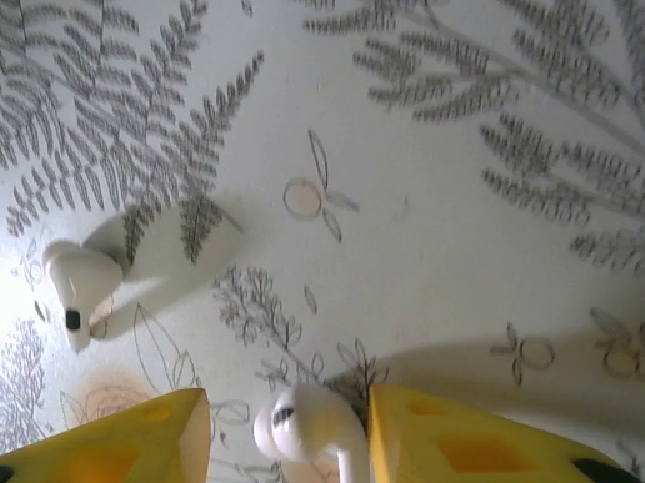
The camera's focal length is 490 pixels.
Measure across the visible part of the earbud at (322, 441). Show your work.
Actual span ≈ 2.7 cm
Edges: (274, 402), (369, 479)
Apparent span = sqrt((369 - 274)^2 + (479 - 402)^2) = 122 px
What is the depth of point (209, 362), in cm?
11.9
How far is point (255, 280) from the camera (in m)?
0.11
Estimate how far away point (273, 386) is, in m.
0.11
